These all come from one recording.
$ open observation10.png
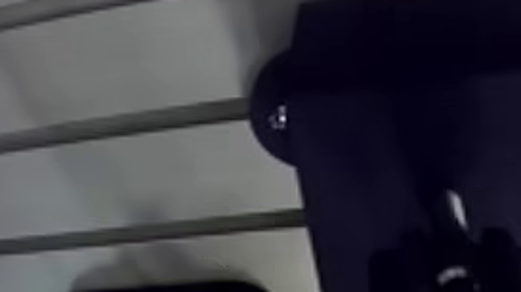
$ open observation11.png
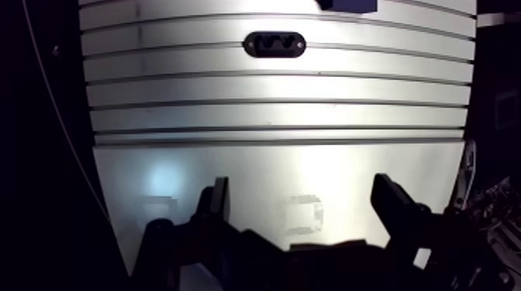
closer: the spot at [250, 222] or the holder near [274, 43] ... The holder near [274, 43]
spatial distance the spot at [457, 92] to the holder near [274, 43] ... 40.7 cm
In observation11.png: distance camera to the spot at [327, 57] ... 49.1 cm
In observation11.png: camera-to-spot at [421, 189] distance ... 58.0 cm
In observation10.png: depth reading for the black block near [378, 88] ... 17.7 cm
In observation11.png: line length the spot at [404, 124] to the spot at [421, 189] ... 16.5 cm
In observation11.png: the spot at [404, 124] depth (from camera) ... 53.7 cm
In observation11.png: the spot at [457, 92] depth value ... 51.1 cm
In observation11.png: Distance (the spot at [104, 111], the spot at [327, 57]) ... 42.3 cm
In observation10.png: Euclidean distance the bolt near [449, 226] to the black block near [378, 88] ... 3.9 cm
